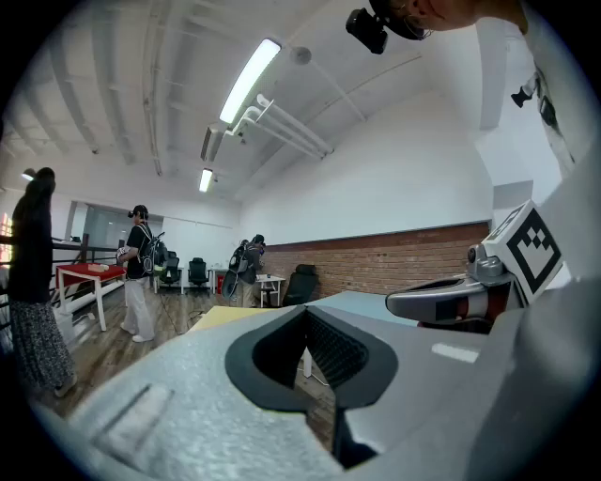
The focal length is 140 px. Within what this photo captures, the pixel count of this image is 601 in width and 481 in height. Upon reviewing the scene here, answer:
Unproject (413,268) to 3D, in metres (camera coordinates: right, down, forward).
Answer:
(1.089, 0.295, 1.177)

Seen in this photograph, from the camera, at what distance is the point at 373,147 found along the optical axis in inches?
58.29

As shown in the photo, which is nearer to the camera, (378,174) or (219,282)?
(378,174)

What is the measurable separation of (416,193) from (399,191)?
17.5 cm

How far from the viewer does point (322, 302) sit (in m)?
1.220

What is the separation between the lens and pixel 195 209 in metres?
3.874

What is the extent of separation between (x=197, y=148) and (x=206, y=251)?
2982 mm

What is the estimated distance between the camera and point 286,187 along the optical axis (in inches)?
109.81

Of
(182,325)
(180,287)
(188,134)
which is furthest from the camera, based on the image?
(180,287)

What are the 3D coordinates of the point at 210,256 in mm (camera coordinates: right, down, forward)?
(-2985, 571, 4087)

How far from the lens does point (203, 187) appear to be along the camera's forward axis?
3142 millimetres

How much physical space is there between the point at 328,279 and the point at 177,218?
460.1cm

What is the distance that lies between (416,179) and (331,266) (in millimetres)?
1452

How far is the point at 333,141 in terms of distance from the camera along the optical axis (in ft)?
6.485

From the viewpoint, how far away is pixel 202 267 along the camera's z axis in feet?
12.118

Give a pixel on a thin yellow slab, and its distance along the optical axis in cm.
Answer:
(221,317), 80.0 cm

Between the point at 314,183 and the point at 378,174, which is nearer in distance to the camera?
the point at 378,174

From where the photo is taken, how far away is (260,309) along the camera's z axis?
104.2 cm
